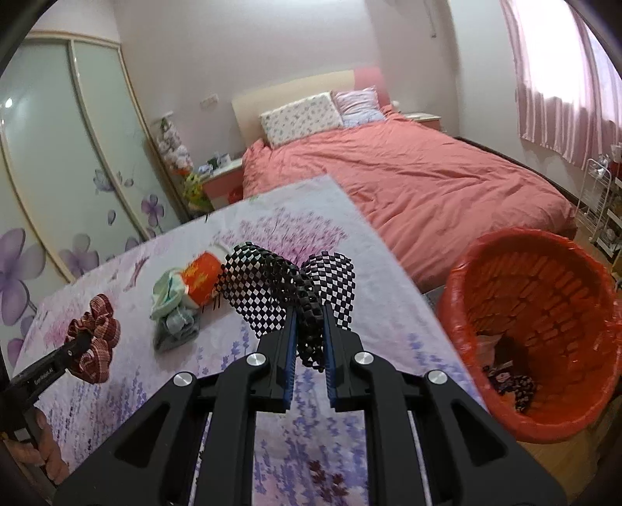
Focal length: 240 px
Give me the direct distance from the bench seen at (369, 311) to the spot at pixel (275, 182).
The estimated distance from the spot at pixel (275, 182) to the bench seen at (369, 311) is 1125 mm.
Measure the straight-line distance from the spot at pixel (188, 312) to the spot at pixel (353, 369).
Going straight from the spot at pixel (188, 312) to the spot at pixel (353, 369) covers 215 mm.
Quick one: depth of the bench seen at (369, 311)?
In this image, the depth of the bench seen at (369, 311) is roughly 207 mm.
